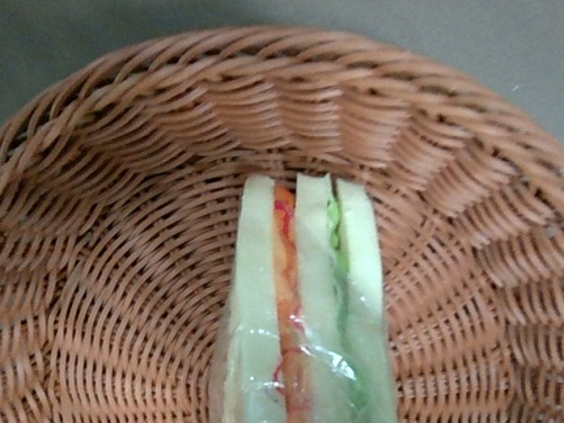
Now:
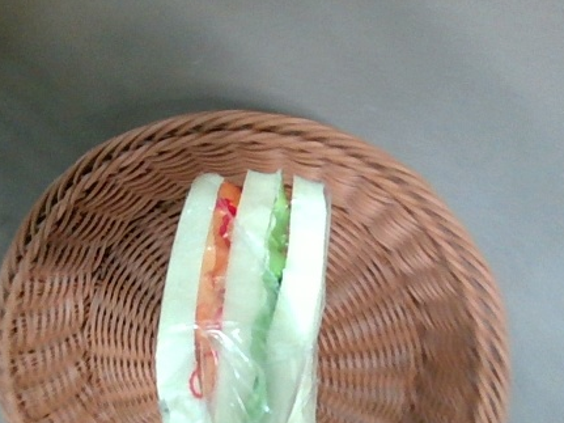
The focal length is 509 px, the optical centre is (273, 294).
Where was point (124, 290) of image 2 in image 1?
[119, 270]
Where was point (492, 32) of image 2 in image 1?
out of view
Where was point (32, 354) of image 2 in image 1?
out of view
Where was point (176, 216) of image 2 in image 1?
[213, 182]
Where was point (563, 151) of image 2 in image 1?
out of view
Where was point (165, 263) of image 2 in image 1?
[185, 245]
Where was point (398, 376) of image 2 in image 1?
out of view
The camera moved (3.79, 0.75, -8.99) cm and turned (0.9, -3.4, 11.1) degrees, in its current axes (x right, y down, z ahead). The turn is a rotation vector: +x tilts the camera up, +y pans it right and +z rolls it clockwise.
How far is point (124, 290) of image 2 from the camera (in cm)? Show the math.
In image 1: (119, 270)
Lens distortion: small
With the camera's turn undone = (119, 270) rotated by (-0.9, 3.4, -11.1) degrees = (150, 305)
Shift in x = 150 − 124 = 26 px
Pixels from centre = 150 − 273 = -123 px
Depth = (focal length × move right − pixels from centre × move ahead) / shift = (509 × 3.79 − (-123) × (-8.99)) / 26 = (1929.11 − 1105.77) / 26 = 823.34 / 26 = 31.7 cm
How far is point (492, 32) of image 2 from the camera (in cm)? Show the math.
In image 1: out of view, so can't triangulate
Depth by eye ≈ 27.5 cm
